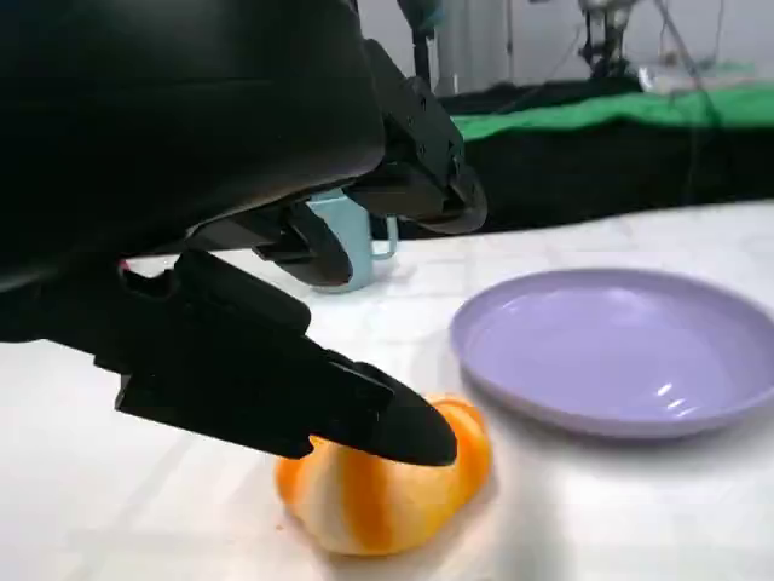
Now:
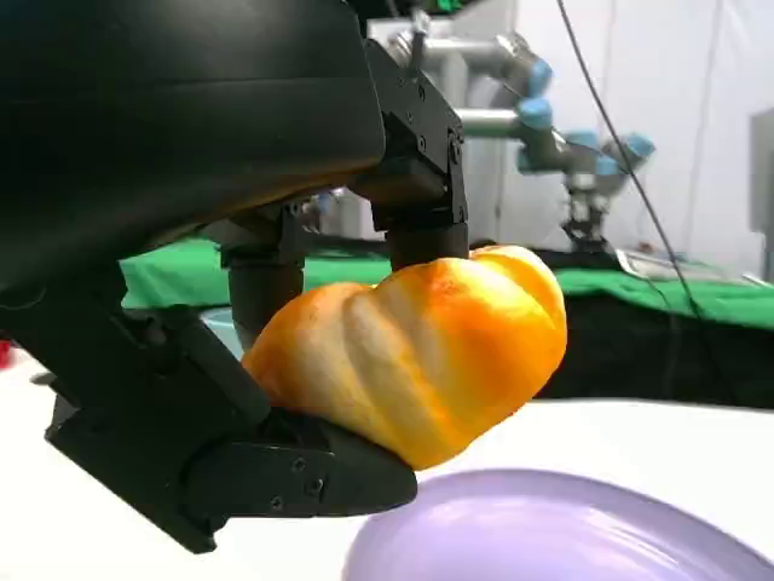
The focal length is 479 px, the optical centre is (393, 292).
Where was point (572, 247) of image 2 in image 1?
[591, 73]
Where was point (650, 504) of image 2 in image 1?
[662, 278]
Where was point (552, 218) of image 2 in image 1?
[568, 45]
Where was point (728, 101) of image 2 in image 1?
out of view
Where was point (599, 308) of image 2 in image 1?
[618, 134]
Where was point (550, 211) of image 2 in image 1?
[566, 37]
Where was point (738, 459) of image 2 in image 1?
[740, 242]
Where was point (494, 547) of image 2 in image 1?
[549, 324]
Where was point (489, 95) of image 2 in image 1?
out of view
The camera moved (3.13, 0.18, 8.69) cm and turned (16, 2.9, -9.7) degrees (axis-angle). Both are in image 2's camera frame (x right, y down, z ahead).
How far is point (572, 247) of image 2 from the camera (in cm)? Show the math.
Same point in image 1: (591, 73)
Lens distortion: small
Without the rotation = (591, 73) rotated by (-16, -2.9, 9.7) degrees = (570, 252)
Disparity in y = 252 − 247 = 5 px, too small to triangulate
Estimated depth ≈ 127.2 cm
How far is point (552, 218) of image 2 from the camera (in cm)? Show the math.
Same point in image 1: (568, 45)
Lens distortion: small
Without the rotation = (568, 45) rotated by (-16, -2.9, 9.7) degrees = (552, 225)
Disparity in y = 225 − 218 = 7 px, too small to triangulate
Estimated depth ≈ 193.1 cm
